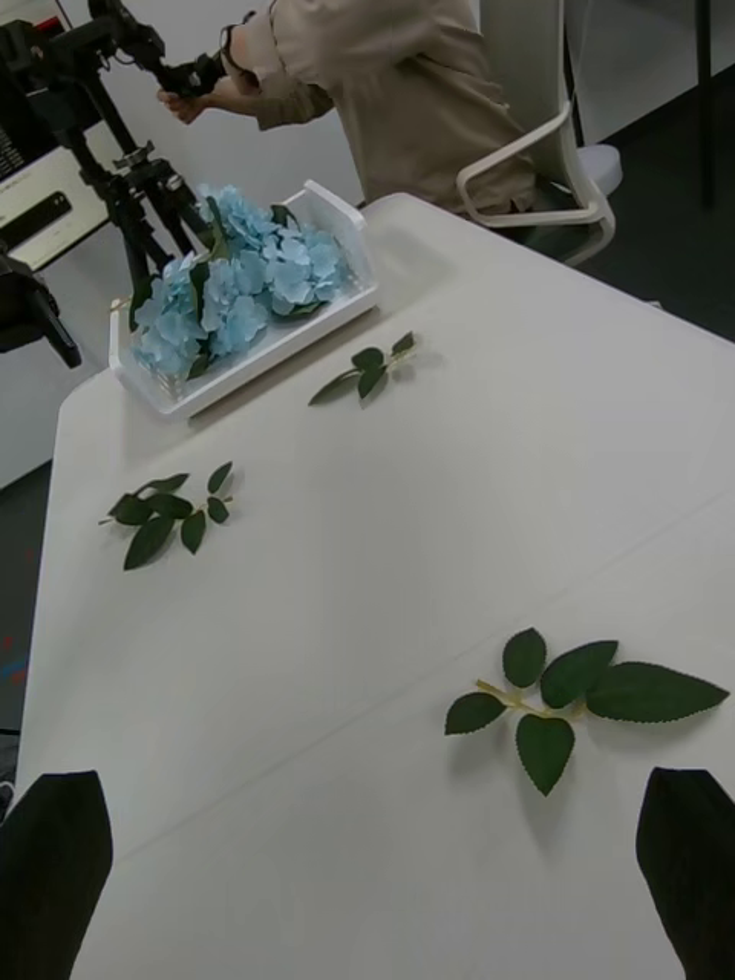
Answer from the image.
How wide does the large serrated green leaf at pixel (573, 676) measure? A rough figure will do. approx. 0.03 meters
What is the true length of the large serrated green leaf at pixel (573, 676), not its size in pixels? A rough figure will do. approx. 0.06 meters
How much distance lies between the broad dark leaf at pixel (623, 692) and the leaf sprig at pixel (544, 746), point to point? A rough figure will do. approx. 0.06 meters
